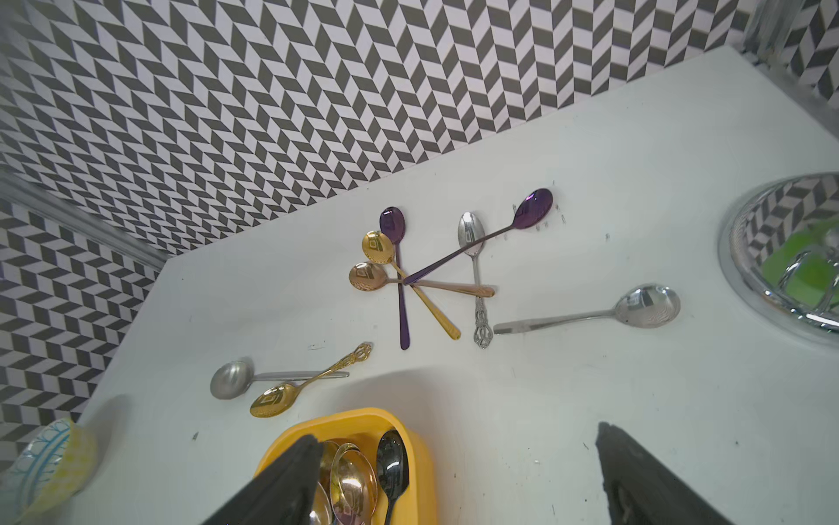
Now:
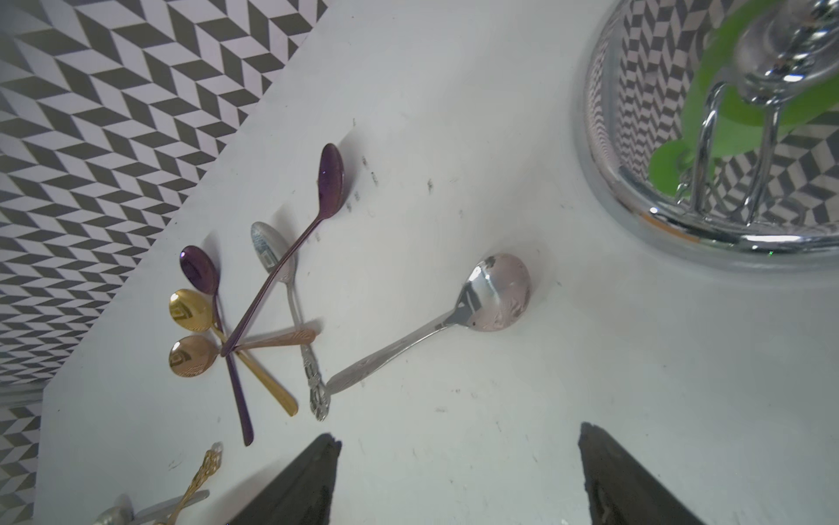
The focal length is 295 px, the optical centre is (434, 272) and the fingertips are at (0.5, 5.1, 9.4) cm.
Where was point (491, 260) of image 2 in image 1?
[650, 288]
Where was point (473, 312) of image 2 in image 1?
[627, 314]
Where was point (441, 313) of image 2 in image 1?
[601, 309]
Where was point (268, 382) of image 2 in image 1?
[436, 312]
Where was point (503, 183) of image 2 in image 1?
[662, 251]
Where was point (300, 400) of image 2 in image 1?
[464, 331]
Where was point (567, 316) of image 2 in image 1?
[696, 334]
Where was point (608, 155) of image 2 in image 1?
[744, 259]
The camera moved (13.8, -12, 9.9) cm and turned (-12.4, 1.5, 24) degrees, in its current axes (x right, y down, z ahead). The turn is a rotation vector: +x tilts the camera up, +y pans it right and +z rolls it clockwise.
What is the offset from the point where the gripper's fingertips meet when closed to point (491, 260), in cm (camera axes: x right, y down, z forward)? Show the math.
In image 1: (650, 288)
Lens distortion: small
Without the rotation = (650, 288) rotated by (12.4, -1.5, -24) degrees = (622, 135)
Shift in x = 622 - 491 = 131 px
Pixels from centre = 622 - 434 = 188 px
Depth = (focal length * move right - pixels from centre * move ahead) / shift = (295 * 13.8 - 188 * 9.9) / 131 = (4071 - 1861.2) / 131 = 2209.8 / 131 = 16.9 cm
Right of the camera = (x - centre x) * depth / focal length = (491 - 434) * 16.9 / 295 = 3.3 cm
Down from the camera = (y - centre y) * depth / focal length = (260 - 272) * 16.9 / 295 = -0.7 cm
Offset = (right, down, depth) - fingertips = (3.3, -0.7, 16.9) - (0.5, 5.1, 9.4) = (2.8, -5.8, 7.5) cm
Between the fingers? no
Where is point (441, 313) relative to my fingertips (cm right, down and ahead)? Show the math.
In image 1: (601, 309)
Lens distortion: small
Without the rotation = (601, 309) rotated by (12.4, -1.5, -24) degrees = (582, 176)
Shift in x = 582 - 441 = 141 px
Pixels from centre = 582 - 434 = 148 px
Depth = (focal length * move right - pixels from centre * move ahead) / shift = (295 * 13.8 - 148 * 9.9) / 141 = (4071 - 1465.2) / 141 = 2605.8 / 141 = 18.5 cm
Right of the camera: about 0.4 cm
Down from the camera: about 2.4 cm
Offset = (right, down, depth) - fingertips = (0.4, 2.4, 18.5) - (0.5, 5.1, 9.4) = (-0.1, -2.7, 9.1) cm
Between the fingers? no
